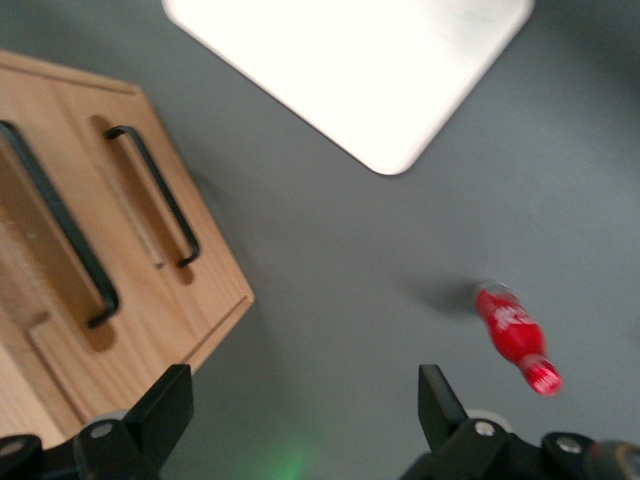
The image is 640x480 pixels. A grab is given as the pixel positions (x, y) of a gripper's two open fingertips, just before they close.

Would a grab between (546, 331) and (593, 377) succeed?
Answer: No

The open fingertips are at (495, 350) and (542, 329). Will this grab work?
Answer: No

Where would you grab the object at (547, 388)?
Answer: [[503, 368], [563, 354]]

